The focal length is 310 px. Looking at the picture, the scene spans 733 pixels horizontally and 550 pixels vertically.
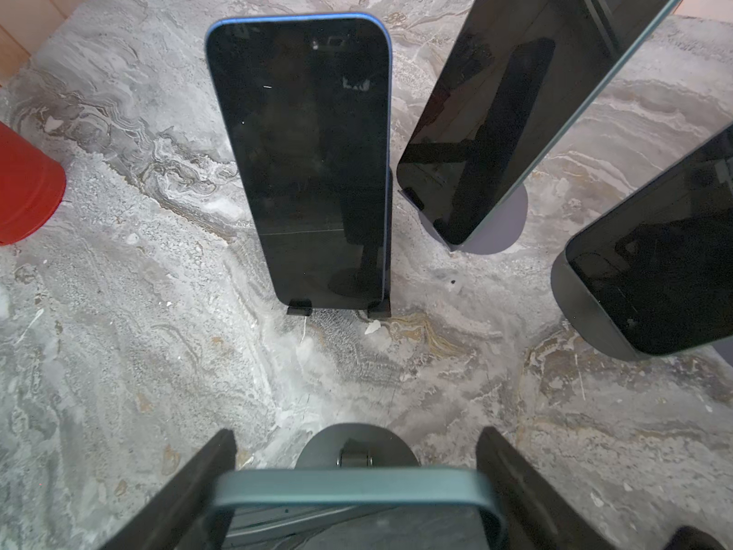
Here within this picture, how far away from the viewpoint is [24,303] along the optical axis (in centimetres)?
24.0

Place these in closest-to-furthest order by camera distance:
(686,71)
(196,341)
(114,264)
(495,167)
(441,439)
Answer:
(495,167) → (441,439) → (196,341) → (114,264) → (686,71)

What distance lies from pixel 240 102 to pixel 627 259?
199 millimetres

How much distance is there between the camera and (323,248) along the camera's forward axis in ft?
0.558

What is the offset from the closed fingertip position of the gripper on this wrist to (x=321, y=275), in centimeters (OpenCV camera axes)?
(-2.3, -4.9, 9.0)

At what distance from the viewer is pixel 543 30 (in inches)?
5.17

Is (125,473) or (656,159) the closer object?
(125,473)

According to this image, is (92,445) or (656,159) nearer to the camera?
(92,445)

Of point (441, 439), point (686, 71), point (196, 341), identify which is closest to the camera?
point (441, 439)

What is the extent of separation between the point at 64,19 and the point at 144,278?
0.454m

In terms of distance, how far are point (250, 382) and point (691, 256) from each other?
250 millimetres

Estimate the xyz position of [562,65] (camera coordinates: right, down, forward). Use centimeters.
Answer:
(8.1, -8.2, 13.0)

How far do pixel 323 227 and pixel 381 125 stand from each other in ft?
0.185

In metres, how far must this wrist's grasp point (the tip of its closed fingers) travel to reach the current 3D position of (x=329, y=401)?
0.116

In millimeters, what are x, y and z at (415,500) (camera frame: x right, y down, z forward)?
(10, 46, 68)

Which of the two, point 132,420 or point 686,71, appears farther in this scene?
point 686,71

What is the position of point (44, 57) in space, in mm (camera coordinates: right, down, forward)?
(-379, -241, 342)

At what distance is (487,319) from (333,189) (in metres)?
0.141

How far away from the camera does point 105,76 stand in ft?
1.065

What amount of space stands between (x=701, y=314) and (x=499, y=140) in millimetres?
118

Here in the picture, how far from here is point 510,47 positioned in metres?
0.142

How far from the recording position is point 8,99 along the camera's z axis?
322 millimetres

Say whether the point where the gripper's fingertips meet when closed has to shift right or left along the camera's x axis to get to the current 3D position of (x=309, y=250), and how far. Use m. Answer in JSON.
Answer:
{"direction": "left", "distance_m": 0.028}

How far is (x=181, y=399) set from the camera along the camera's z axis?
210mm

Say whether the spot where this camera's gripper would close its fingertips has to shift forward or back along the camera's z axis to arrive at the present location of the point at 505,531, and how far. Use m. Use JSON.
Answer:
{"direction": "back", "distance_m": 0.021}

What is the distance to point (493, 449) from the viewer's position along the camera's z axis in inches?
3.35

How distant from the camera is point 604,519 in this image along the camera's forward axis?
180 millimetres
